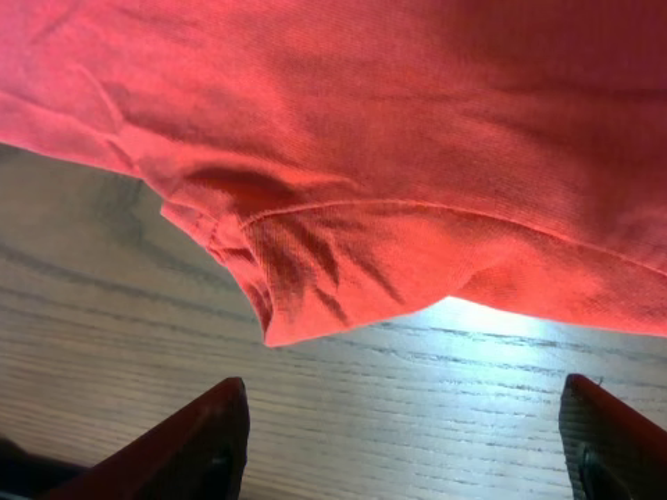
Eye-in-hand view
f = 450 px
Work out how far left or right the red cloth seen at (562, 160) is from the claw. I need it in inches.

Right: 1.6 inches.

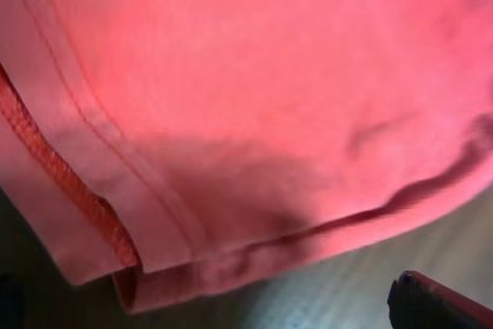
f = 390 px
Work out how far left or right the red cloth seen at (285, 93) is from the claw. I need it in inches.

Right: 1.1 inches.

